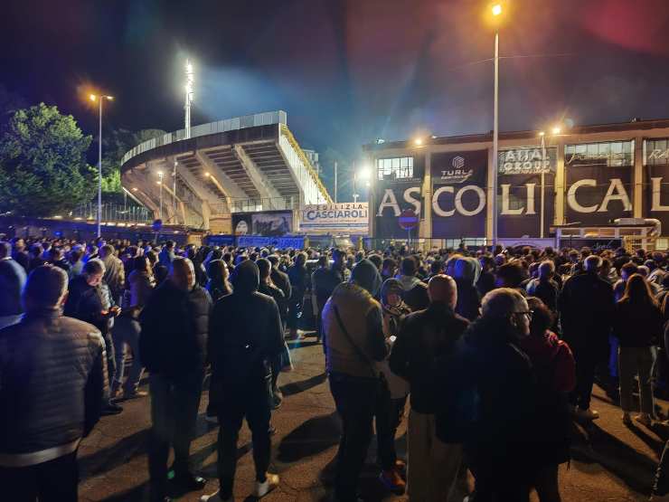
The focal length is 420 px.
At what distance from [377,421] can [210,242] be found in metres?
22.7

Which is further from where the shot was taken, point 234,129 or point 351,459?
point 234,129

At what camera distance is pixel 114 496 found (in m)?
3.65

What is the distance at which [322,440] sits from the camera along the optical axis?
187 inches

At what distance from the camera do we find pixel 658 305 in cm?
532

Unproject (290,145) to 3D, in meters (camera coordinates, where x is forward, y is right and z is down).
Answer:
(36.62, -3.82, -9.22)

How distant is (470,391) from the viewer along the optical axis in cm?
245

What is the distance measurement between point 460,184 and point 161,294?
29904mm

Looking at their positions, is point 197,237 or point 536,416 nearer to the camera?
point 536,416

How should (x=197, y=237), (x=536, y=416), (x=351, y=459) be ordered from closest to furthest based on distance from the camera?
(x=536, y=416) → (x=351, y=459) → (x=197, y=237)

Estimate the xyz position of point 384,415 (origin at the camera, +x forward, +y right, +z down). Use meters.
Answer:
(3.78, 0.45, 1.48)

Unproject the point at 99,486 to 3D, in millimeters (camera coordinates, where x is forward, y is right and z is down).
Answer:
(3818, -2132, 2137)

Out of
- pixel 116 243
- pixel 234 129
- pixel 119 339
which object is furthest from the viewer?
pixel 234 129

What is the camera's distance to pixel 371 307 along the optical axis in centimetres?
339

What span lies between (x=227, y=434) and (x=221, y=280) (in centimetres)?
198

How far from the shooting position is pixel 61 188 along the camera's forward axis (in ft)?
128

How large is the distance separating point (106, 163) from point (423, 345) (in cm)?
8314

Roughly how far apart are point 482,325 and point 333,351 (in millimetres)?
1415

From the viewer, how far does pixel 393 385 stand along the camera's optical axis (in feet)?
13.2

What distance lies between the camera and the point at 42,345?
7.61 feet

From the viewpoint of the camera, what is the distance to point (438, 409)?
260cm

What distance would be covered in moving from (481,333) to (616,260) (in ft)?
30.1

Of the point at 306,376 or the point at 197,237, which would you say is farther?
the point at 197,237
